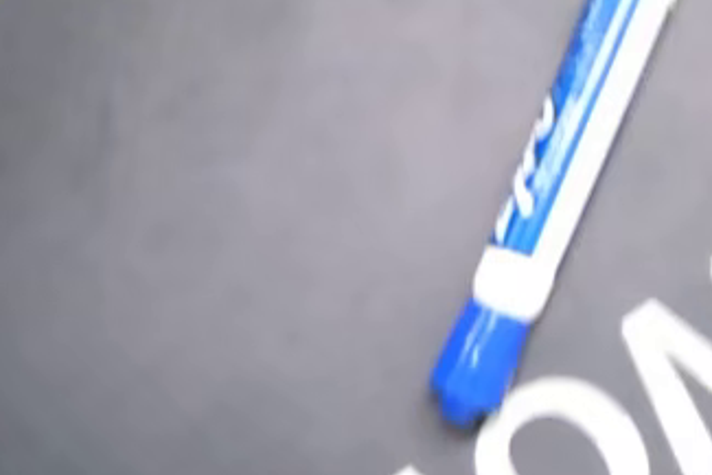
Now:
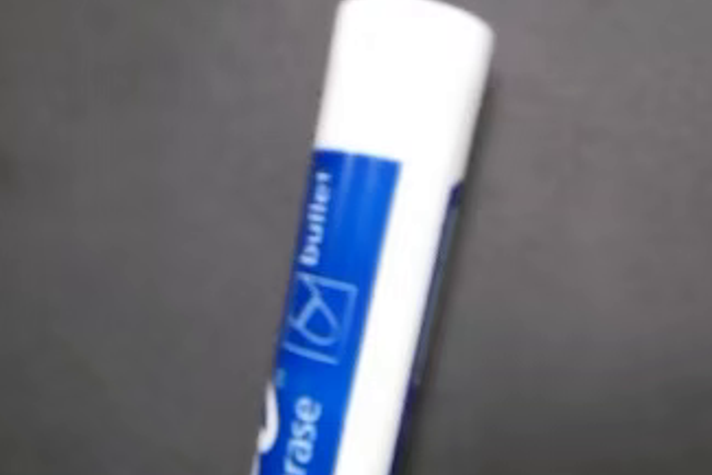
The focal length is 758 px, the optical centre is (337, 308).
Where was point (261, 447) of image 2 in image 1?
[537, 131]
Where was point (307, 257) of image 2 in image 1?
[587, 25]
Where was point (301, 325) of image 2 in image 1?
[577, 59]
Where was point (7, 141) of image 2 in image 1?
out of view
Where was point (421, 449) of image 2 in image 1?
[612, 160]
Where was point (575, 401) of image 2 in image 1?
[704, 140]
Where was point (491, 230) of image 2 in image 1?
[674, 43]
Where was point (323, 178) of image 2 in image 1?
out of view
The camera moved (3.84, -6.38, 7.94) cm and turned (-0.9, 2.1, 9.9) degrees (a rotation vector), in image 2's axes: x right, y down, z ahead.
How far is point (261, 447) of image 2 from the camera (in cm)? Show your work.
In image 1: (537, 131)
Lens distortion: small
With the camera's turn undone = (537, 131) rotated by (0.9, -2.1, -9.9) degrees = (474, 91)
Parallax in y = 91 - 447 = -356 px
Pixels from centre = 91 - 308 = -217 px
Depth = (focal length · move down - pixels from centre · move ahead) / parallax = (758 · (-6.38) - (-217) · 7.94) / (-356) = (-4836.04 - (-1722.98)) / (-356) = -3113.06 / (-356) = 8.7 cm
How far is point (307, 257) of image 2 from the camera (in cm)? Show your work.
In image 1: (587, 25)
Lens distortion: small
With the camera's turn undone = (587, 25) rotated by (0.9, -2.1, -9.9) degrees = (505, -22)
Parallax in y = -22 - 257 = -279 px
Pixels from centre = -22 - 308 = -330 px
Depth = (focal length · move down - pixels from centre · move ahead) / parallax = (758 · (-6.38) - (-330) · 7.94) / (-279) = (-4836.04 - (-2620.2)) / (-279) = -2215.84 / (-279) = 7.9 cm
